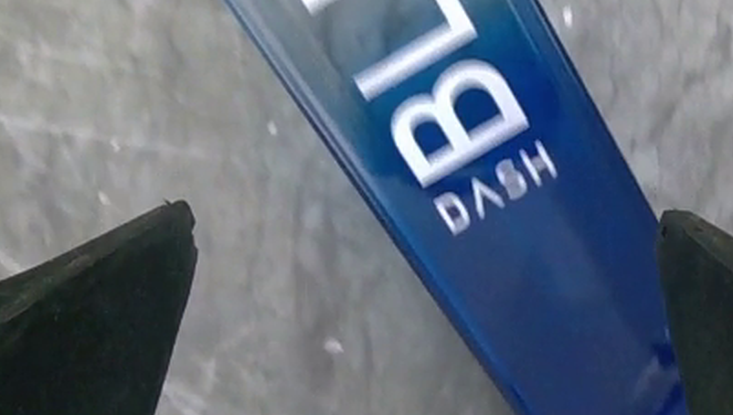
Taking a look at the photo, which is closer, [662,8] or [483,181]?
[483,181]

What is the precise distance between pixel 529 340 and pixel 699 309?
8.7 centimetres

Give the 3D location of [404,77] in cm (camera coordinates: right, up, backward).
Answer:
(0.9, 2.9, -17.7)

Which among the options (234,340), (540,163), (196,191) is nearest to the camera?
(540,163)

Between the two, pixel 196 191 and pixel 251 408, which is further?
pixel 251 408

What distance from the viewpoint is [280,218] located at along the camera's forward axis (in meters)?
0.258

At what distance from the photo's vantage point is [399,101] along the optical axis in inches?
7.04

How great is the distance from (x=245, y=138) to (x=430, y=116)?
8.4cm

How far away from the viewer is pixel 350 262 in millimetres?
265

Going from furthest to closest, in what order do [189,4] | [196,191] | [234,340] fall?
[234,340], [196,191], [189,4]

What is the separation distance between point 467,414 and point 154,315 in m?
0.178

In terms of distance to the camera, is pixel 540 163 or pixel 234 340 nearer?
pixel 540 163

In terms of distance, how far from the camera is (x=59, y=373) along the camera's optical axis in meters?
0.108

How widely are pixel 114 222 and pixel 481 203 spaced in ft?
0.412

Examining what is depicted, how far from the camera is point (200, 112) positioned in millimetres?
243

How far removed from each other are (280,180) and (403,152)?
0.077 meters

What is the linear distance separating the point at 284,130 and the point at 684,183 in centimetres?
13.2

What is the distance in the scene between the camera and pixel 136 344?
0.428 ft

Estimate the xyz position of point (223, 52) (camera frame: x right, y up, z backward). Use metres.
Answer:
(-0.042, 0.046, -0.235)

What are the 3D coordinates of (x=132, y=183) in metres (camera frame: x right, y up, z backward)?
(-0.071, 0.008, -0.252)

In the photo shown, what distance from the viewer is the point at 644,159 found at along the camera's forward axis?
0.827 feet

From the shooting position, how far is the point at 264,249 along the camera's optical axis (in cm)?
26.2

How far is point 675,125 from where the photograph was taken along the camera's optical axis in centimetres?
24.7
